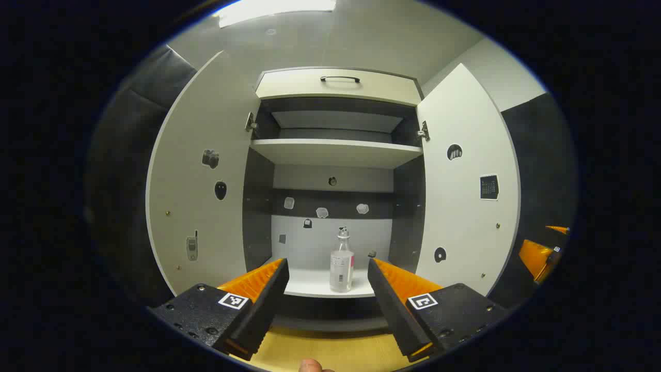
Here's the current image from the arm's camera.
distance from the bottle at (342, 262) to the dark handle at (356, 80) is roughly 56.6 centimetres
As far as I can tell, the dark handle at (356, 80) is 39.4 centimetres from the camera.
Relative to the camera, the spot at pixel (415, 124) sits at a depth of 41.1 centimetres.
